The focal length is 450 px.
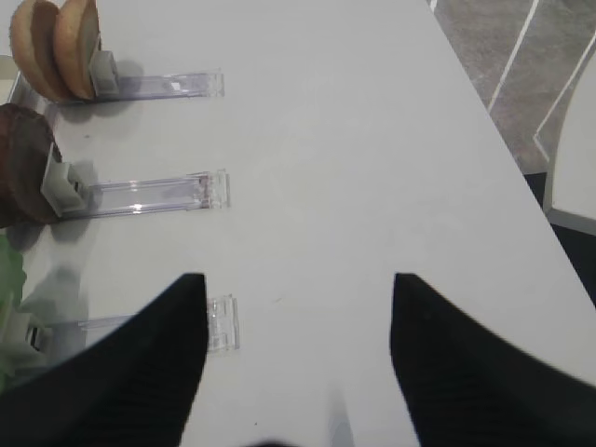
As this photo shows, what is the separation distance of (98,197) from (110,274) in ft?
0.26

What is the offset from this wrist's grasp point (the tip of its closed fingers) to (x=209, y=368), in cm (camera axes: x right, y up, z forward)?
(-6.2, -8.4, 19.1)

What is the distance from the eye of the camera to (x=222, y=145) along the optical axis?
0.44 m

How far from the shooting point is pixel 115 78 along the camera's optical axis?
1.516 ft

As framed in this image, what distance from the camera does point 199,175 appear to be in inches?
16.37

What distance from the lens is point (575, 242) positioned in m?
0.51

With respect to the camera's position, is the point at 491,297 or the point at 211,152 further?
the point at 211,152

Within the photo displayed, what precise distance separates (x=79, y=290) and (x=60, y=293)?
0.044 ft

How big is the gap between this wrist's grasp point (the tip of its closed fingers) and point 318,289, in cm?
23.1

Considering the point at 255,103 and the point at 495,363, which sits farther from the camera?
the point at 255,103

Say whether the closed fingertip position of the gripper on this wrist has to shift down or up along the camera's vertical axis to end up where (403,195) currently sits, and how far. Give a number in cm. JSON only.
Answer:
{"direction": "up", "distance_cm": 3.8}

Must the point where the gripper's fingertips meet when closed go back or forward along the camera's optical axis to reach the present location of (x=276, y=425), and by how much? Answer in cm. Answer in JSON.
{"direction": "forward", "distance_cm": 17.1}

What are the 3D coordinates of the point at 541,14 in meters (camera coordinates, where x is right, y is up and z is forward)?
(1.011, 0.819, 1.925)

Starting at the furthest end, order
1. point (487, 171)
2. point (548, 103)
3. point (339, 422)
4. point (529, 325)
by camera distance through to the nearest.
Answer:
1. point (548, 103)
2. point (487, 171)
3. point (529, 325)
4. point (339, 422)

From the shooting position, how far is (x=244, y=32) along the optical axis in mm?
553

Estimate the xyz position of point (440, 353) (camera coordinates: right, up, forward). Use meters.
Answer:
(0.026, -0.027, 0.086)

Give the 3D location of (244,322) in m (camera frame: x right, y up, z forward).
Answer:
(-0.041, -0.083, 0.333)

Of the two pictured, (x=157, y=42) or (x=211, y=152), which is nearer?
(x=211, y=152)

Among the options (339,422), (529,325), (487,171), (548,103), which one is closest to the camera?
(339,422)

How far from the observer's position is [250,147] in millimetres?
439

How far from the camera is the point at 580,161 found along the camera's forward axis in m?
0.52

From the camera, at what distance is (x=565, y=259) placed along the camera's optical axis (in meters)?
0.37

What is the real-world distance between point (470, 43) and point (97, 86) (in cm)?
165.5

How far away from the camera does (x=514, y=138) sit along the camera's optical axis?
1462 millimetres

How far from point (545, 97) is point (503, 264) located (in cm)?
146.9

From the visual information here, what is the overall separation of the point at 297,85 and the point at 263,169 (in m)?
0.13
